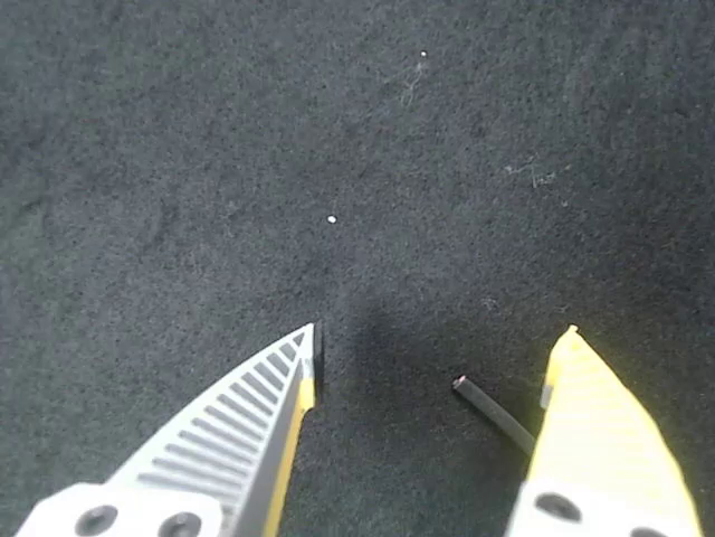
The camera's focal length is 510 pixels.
Q1. whats closer to the camera the spot at (x=316, y=453) or the spot at (x=275, y=433)
A1. The spot at (x=275, y=433) is nearer the lens.

Q2. Given 22 cm, is the spot at (x=34, y=220) nearer the camera than that?
A2. Yes.

Q3. The spot at (x=639, y=290) — depth? I need it in centimeters.
A3. About 14.4 cm from the camera.

Q4. Say whether the spot at (x=649, y=379) is located less than 6 cm from the camera that shot this.
A4. No.

Q5. I need to know: is the spot at (x=623, y=148) over 6.7 cm from the camera?
A5. Yes.

Q6. What's the depth to the spot at (x=640, y=366)? I need it in centimeters.
A6. It's about 14.5 cm away.

Q7. Estimate the distance that separates the spot at (x=649, y=379) and the spot at (x=623, y=148). I need it in centimeters.
A7. 6.6 cm

